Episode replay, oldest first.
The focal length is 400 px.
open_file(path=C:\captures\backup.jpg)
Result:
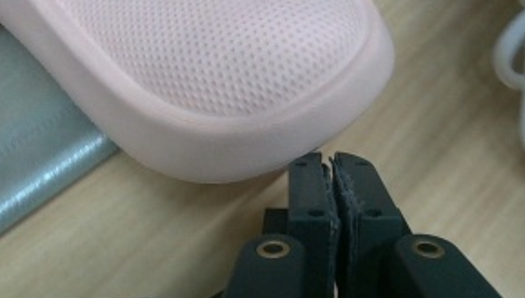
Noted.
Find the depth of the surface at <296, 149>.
0.099 meters
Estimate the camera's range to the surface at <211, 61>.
0.094 meters
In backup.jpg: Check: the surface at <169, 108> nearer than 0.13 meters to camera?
yes
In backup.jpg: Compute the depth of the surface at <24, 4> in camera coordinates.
0.125 meters
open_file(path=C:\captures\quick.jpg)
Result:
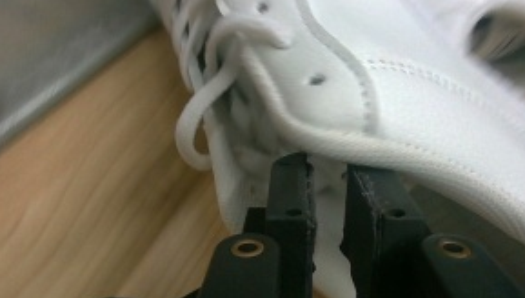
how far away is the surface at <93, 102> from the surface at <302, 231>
0.161 meters
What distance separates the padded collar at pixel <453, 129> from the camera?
0.099 meters
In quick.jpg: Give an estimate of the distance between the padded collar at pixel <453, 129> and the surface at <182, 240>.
0.118 meters
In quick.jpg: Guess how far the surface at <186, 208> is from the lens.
0.179 meters
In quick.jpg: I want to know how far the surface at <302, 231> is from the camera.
0.076 meters
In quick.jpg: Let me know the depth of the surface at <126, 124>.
0.199 meters
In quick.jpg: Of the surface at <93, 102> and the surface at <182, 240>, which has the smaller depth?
the surface at <182, 240>
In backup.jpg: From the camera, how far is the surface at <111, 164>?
0.136 meters
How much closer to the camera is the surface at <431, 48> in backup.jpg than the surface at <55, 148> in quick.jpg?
0.026 meters
